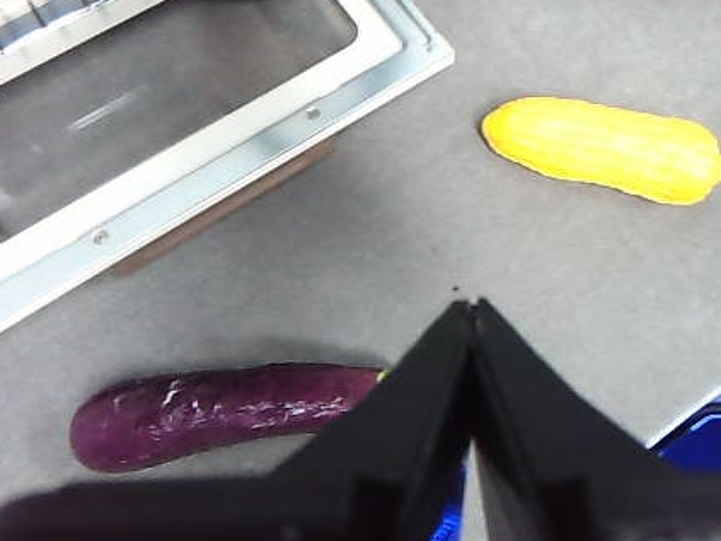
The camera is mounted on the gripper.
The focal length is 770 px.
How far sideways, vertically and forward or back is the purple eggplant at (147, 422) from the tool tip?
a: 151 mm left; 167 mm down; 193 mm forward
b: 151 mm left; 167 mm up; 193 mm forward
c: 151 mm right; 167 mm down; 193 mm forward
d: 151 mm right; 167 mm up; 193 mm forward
a
